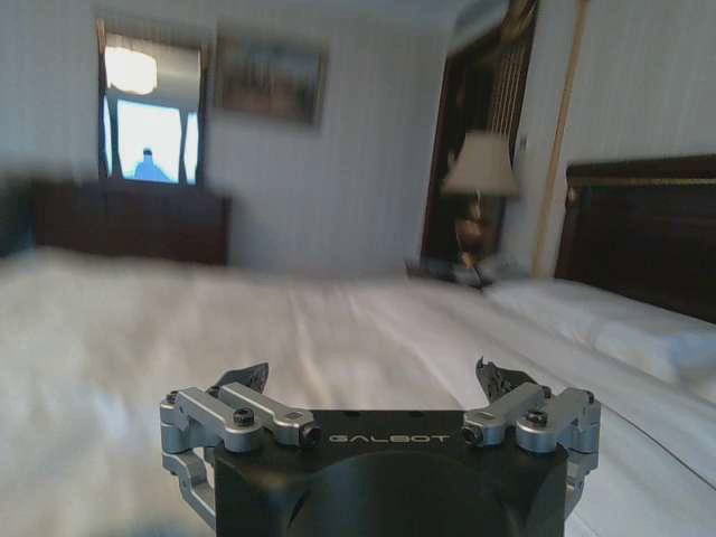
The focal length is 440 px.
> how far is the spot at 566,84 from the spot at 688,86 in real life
67.8 centimetres
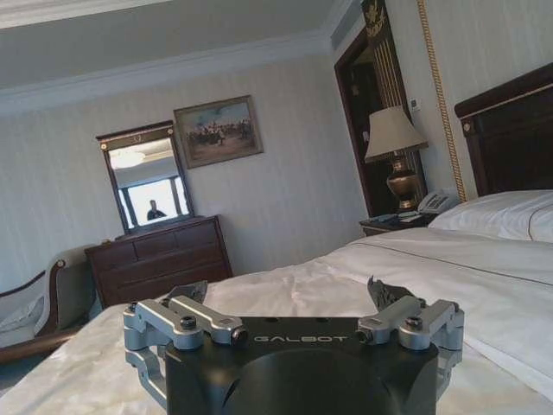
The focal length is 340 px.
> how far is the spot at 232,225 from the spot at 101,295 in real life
137.7 centimetres
